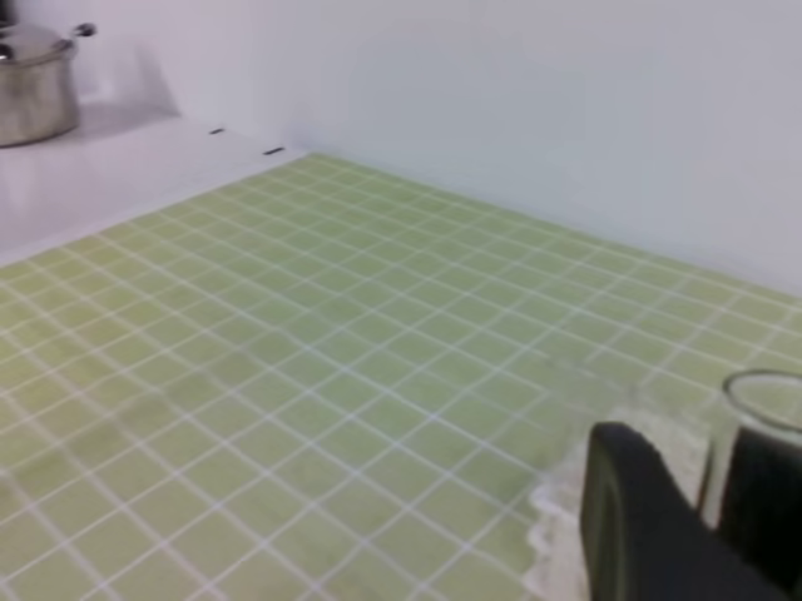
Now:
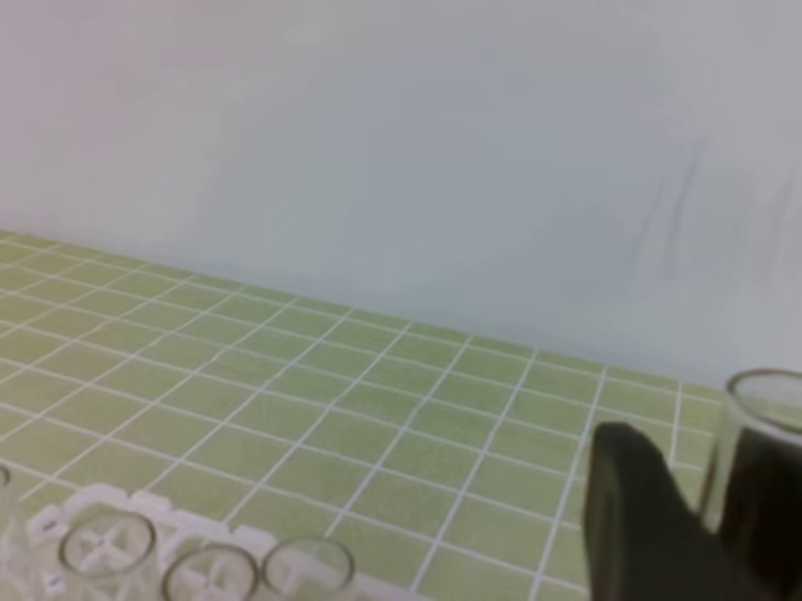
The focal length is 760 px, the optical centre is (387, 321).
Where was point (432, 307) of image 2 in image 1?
out of view
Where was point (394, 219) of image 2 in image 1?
[800, 211]
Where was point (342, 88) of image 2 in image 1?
[770, 101]
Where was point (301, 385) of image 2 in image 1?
[713, 346]
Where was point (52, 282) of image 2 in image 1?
[501, 242]
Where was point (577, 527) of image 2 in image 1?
out of view
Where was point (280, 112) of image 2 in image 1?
[707, 117]
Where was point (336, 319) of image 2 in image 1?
[734, 291]
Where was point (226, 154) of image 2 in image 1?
[650, 148]
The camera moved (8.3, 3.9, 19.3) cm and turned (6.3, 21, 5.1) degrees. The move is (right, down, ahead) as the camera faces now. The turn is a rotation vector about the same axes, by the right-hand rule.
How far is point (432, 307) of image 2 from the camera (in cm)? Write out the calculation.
Same point in image 1: out of view, so can't triangulate
Estimated depth ≈ 57.5 cm
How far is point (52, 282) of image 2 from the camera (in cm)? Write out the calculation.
Same point in image 1: (501, 242)
Lens distortion: small
Corrected for the turn = (501, 242) rotated by (-6.3, -21, -5.1) degrees = (215, 329)
Disparity in x = 215 - 52 = 163 px
Pixels from centre = 215 - 387 = -172 px
Depth = (focal length · move right - pixels from centre · move ahead) / disparity = (760 · 8.3 - (-172) · 19.3) / 163 = (6308 - (-3319.6)) / 163 = 9627.6 / 163 = 59.1 cm
